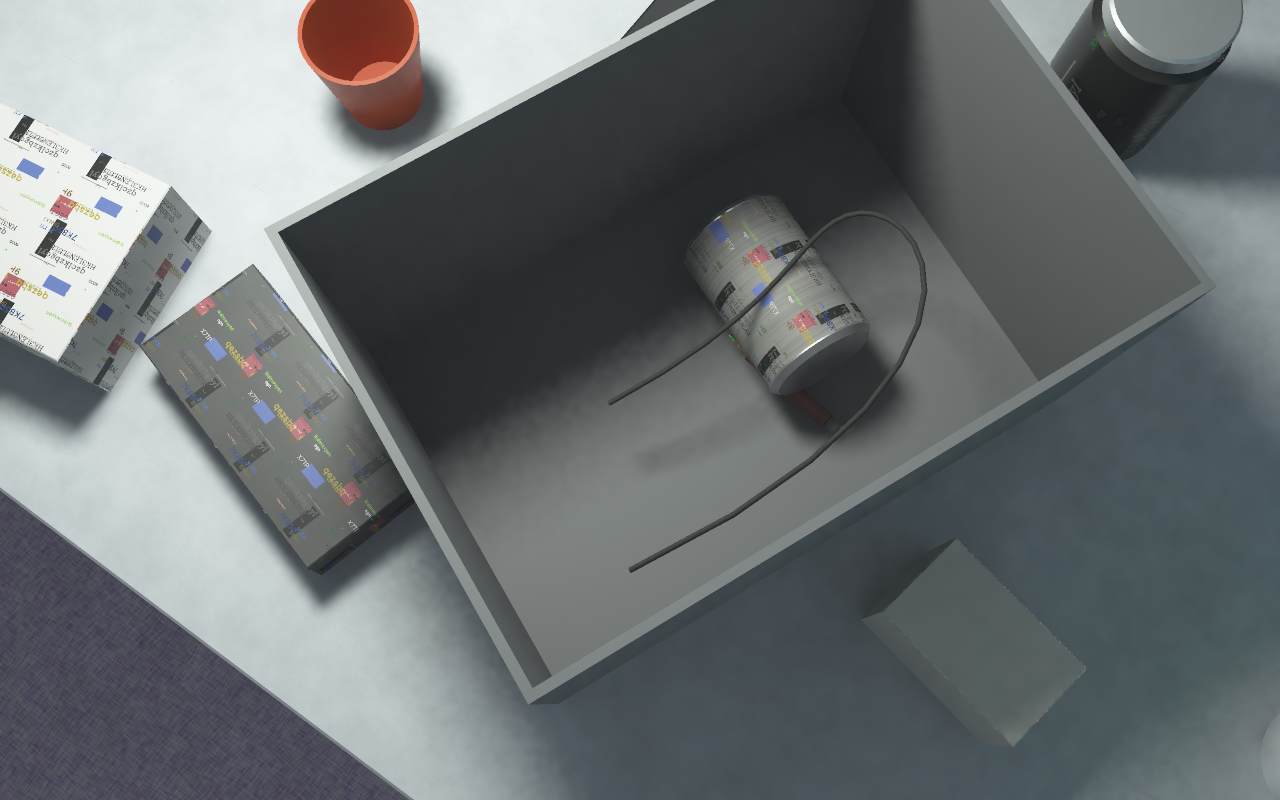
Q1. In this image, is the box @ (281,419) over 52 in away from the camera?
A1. No.

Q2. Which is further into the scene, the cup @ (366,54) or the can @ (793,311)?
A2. cup

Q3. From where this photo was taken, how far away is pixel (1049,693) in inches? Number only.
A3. 26.6

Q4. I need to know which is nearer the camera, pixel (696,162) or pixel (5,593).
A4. pixel (696,162)

